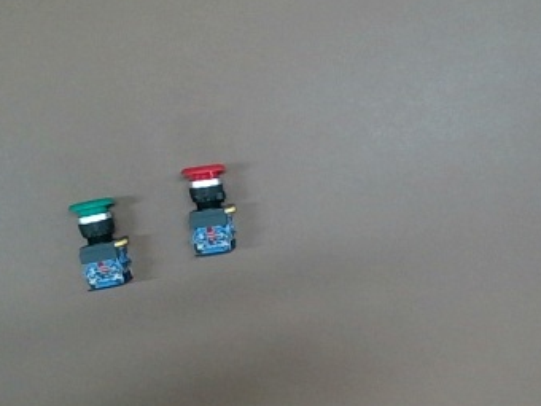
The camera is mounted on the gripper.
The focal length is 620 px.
The distance from the camera to the spot at (354,188) is 0.56 m.
The estimated depth of the spot at (81,50) from the camera is 0.58 m.
The z-distance from the camera to the spot at (11,77) is 0.59 m.
The z-distance from the camera to the spot at (7,338) is 0.60 m.
The spot at (444,70) sits 0.54 m from the camera.
Measured in 3D, the distance from the spot at (11,77) to the spot at (494,316) is 0.49 m.
The camera is separated from the spot at (174,234) by 0.58 m.
The camera depth at the spot at (494,316) is 0.55 m.
